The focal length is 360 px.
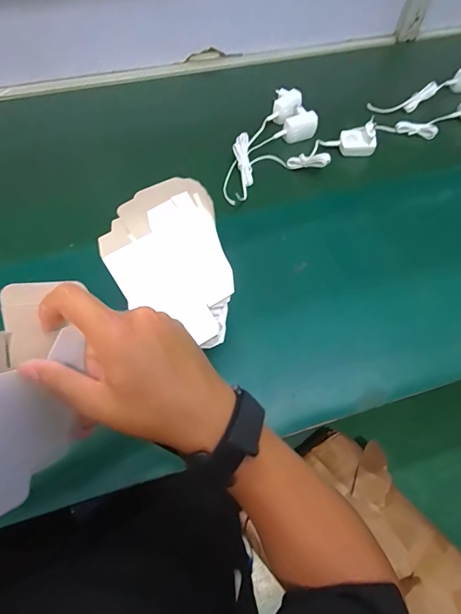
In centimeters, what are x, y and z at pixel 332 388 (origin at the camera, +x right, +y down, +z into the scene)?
(13.0, 10.5, 45.2)

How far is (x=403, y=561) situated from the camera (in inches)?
33.11

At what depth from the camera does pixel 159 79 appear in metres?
0.77

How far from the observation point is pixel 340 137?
2.183ft

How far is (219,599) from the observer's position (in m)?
0.45

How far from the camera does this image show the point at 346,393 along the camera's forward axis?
1.461 ft

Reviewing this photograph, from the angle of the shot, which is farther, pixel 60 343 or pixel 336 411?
pixel 336 411

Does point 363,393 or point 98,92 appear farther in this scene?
point 98,92

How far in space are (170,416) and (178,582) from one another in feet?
1.34

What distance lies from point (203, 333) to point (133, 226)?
0.503ft

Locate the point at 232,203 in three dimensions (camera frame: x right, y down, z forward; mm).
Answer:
(4, -167, 598)

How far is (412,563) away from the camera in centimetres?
84.3

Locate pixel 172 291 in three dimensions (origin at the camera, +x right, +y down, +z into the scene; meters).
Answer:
(-0.061, -0.016, 0.382)

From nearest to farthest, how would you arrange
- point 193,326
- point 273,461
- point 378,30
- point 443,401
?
point 273,461
point 193,326
point 378,30
point 443,401

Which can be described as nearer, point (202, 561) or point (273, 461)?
point (273, 461)

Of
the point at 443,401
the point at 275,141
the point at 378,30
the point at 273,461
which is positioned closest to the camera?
the point at 273,461

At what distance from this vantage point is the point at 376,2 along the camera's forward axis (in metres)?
0.84

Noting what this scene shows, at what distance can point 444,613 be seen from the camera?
2.606 feet

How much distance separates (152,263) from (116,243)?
0.05m

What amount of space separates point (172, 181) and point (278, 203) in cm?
22.3

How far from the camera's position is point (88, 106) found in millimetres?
769

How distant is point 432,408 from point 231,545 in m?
1.09

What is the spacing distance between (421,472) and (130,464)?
108.0 cm
